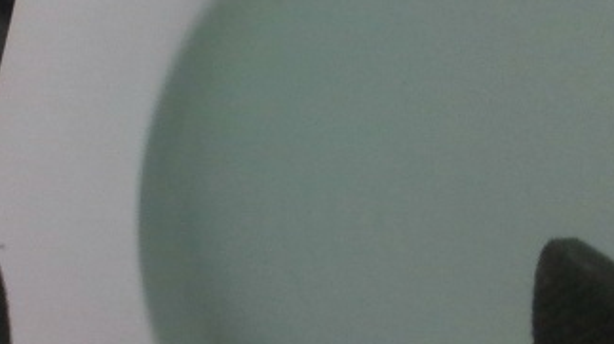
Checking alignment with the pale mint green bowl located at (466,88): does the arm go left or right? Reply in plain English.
Measured against the claw, the pale mint green bowl located at (466,88) lies right.
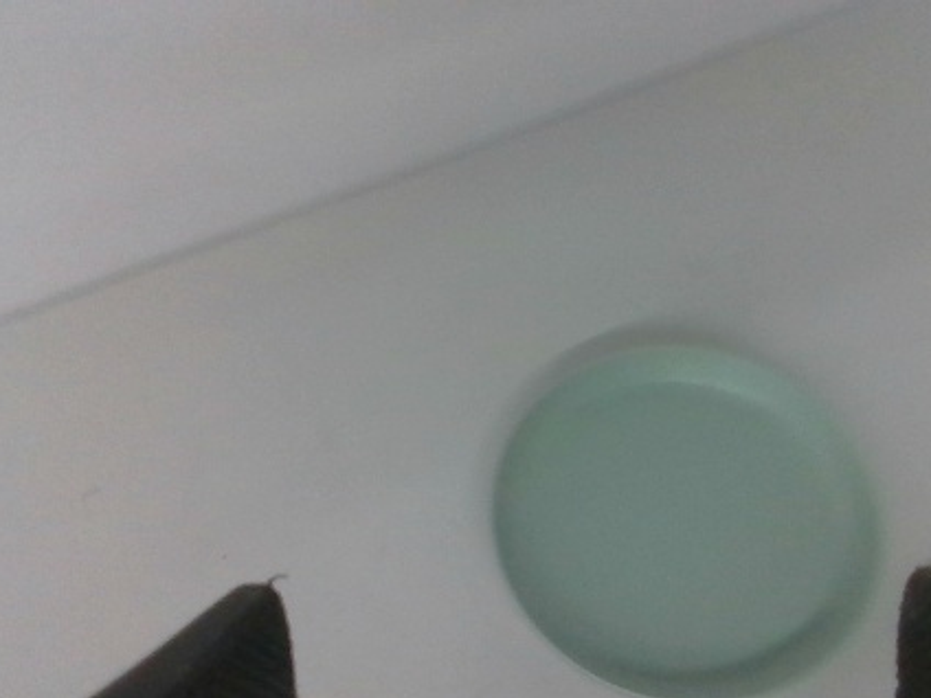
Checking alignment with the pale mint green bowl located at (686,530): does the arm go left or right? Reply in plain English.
Measured against the claw, the pale mint green bowl located at (686,530) lies right.
